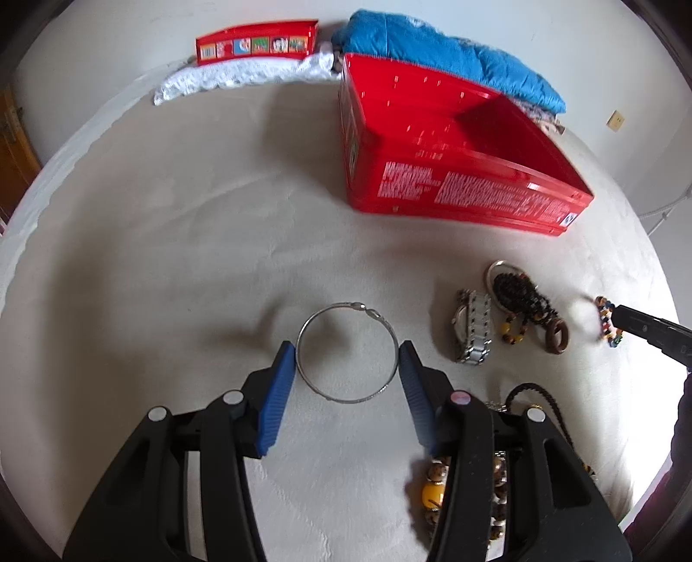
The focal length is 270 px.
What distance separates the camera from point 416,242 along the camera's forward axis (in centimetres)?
18.5

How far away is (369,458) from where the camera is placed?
11.5 centimetres

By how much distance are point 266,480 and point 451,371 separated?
0.120m

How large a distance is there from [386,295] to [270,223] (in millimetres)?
93

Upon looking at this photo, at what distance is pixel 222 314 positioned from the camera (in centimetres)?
14.2

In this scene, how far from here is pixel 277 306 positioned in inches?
5.85

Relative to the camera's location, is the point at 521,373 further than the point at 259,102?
No

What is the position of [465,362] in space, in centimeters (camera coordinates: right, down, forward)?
(7.2, 4.8, 14.6)

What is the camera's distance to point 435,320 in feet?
0.516

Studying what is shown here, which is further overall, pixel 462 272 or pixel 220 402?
pixel 462 272

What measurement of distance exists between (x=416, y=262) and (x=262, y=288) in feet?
0.332

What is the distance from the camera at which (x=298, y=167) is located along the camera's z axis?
0.208 metres

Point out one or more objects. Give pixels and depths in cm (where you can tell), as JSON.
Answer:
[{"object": "cream bedspread", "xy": [173, 242], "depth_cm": 15.9}, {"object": "wooden ring", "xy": [558, 337]}, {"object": "silver bangle", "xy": [347, 352]}, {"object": "metal watch", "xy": [474, 331], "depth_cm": 14.6}]

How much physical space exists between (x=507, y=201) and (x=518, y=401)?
0.153 m

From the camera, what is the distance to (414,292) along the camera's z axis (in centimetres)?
16.5

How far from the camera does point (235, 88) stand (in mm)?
296

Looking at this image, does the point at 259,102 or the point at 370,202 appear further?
the point at 259,102

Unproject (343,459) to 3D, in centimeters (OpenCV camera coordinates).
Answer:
(-0.2, 8.9, 11.4)
